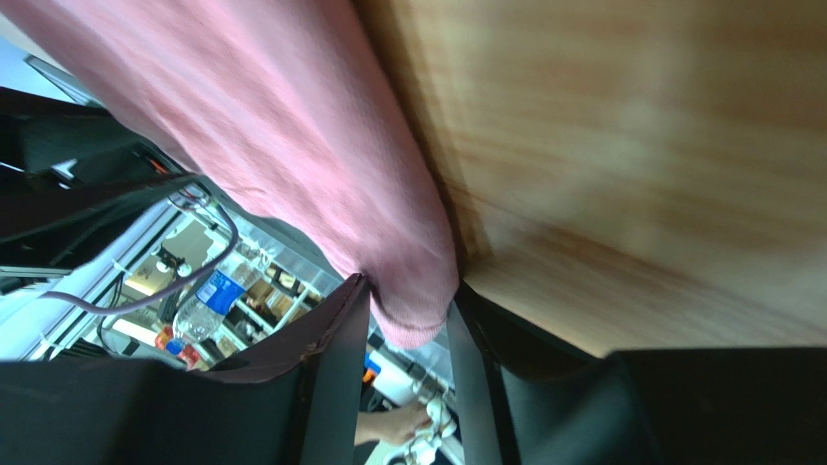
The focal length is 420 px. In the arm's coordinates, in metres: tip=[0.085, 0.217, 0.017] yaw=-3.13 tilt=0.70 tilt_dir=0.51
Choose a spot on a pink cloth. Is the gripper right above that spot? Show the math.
Pink cloth: at (242, 79)
Where the gripper would land: (406, 278)
Gap right in the picture ≈ -0.045 m
Gap up in the picture ≈ 0.070 m
Picture right, in the arm's axes = (cos(yaw), sin(yaw)) = (cos(-3.13), sin(-3.13)) = (-1.000, -0.012)
Picture up, in the arm's axes = (-sin(yaw), cos(yaw)) = (0.012, -1.000)
Move = gap right * picture right + gap up * picture up = -0.045 * (-1.000, -0.012) + 0.070 * (0.012, -1.000) = (0.046, -0.069) m
Target = tip + move = (0.085, 0.217) + (0.046, -0.069) = (0.131, 0.148) m
Distance to move = sqrt(0.046^2 + (-0.069)^2) = 0.083 m
Lined up (within 0.02 m)? 0.083 >= 0.02, so no
